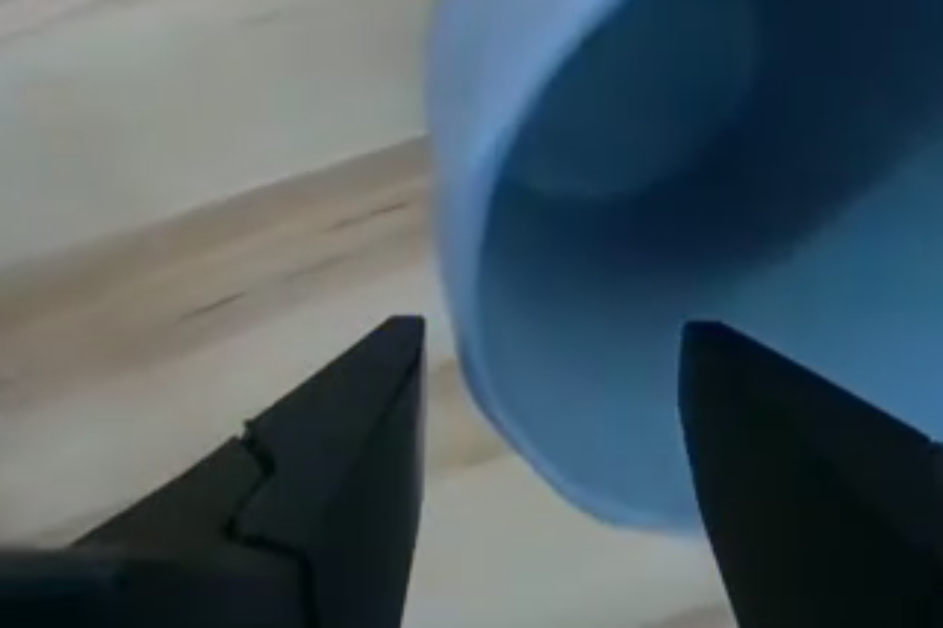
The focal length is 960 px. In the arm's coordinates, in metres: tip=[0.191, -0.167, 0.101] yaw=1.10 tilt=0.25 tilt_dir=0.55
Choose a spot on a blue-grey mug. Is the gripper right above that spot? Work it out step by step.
Blue-grey mug: at (788, 92)
Where the gripper would land: (411, 58)
Error right in the picture ≈ 0.070 m
Error up in the picture ≈ -0.003 m
Picture right, in the arm's axes = (cos(yaw), sin(yaw)) = (cos(1.10), sin(1.10)) = (0.454, 0.891)
Picture up, in the arm's axes = (-sin(yaw), cos(yaw)) = (-0.891, 0.454)
Move = error right · picture right + error up · picture up = 0.070 · (0.454, 0.891) + (-0.003) · (-0.891, 0.454) = (0.034, 0.061) m
Goal = tip + move = (0.191, -0.167) + (0.034, 0.061) = (0.225, -0.106) m
Distance to move = √(0.034² + 0.061²) = 0.070 m
Lined up (within 0.02 m)? 0.070 ≥ 0.02, so no
